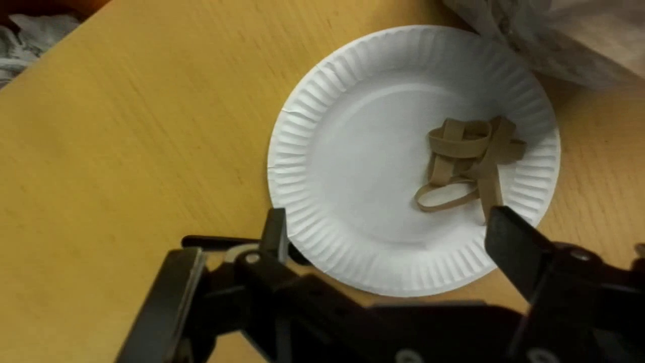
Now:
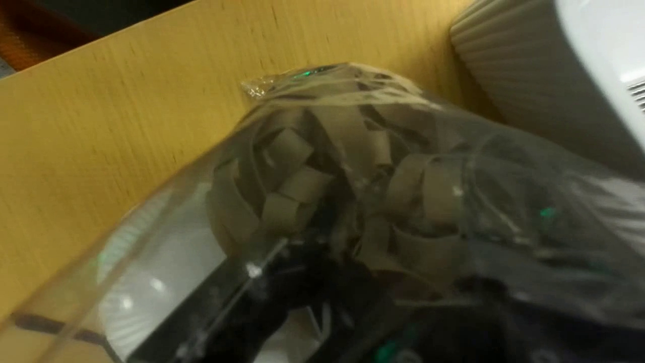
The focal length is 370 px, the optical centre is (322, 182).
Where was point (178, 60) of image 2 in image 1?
out of view
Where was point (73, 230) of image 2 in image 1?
[231, 138]
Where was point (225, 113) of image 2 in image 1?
out of view
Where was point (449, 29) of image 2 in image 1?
out of view
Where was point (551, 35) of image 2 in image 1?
out of view
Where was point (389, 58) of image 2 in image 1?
out of view
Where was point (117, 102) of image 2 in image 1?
out of view
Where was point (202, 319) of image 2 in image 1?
on the gripper
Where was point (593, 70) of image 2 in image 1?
out of view
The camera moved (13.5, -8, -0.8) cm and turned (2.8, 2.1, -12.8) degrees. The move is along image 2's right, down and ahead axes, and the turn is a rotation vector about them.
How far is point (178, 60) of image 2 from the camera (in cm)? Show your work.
Same point in image 1: out of view, so can't triangulate
Estimated depth ~ 27.0 cm
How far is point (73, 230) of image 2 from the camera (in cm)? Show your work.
Same point in image 1: (231, 138)
Lens distortion: small
Without the rotation = (231, 138) rotated by (-2.8, -2.1, 12.8) degrees = (227, 135)
Disparity in x = 227 - 73 = 154 px
Pixels from centre = 227 - 322 = -95 px
Depth = (focal length * move right - pixels from centre * move ahead) / disparity = (370 * 13.5 - (-95) * (-0.8)) / 154 = (4995 - 76) / 154 = 4919 / 154 = 31.9 cm
